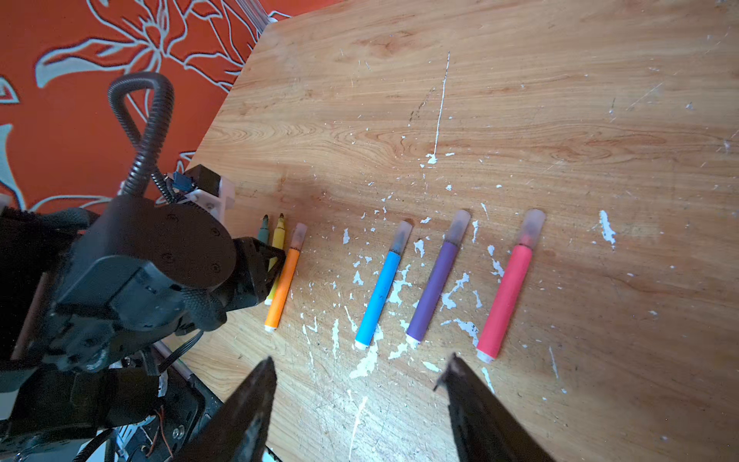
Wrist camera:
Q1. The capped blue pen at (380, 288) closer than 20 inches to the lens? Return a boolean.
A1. True

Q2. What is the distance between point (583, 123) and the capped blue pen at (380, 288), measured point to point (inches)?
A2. 10.1 inches.

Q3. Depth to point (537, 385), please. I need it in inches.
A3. 7.9 inches.

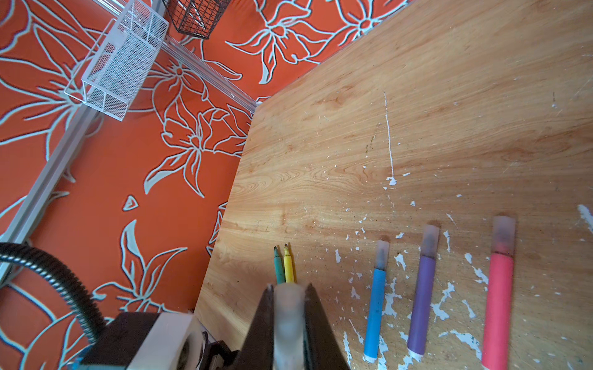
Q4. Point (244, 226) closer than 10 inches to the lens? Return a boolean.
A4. False

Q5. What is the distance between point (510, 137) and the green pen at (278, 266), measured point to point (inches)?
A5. 15.0 inches.

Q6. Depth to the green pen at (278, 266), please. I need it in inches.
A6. 16.1 inches.

